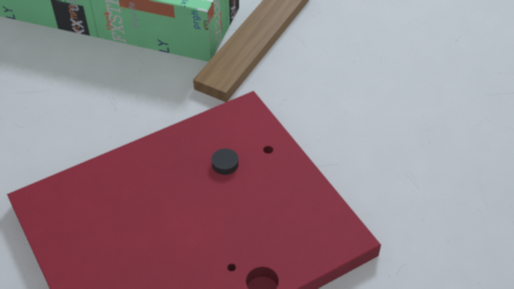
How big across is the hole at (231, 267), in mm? 6 millimetres
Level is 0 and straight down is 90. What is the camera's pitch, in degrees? 49 deg
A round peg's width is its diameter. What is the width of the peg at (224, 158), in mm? 19 millimetres
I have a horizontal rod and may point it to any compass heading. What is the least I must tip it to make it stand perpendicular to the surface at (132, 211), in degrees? 90 deg
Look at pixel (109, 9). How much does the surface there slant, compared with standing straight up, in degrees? 0 deg
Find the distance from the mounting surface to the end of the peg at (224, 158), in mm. 6 millimetres
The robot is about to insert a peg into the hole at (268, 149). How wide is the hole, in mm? 7 millimetres
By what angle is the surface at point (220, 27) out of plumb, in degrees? 0 deg
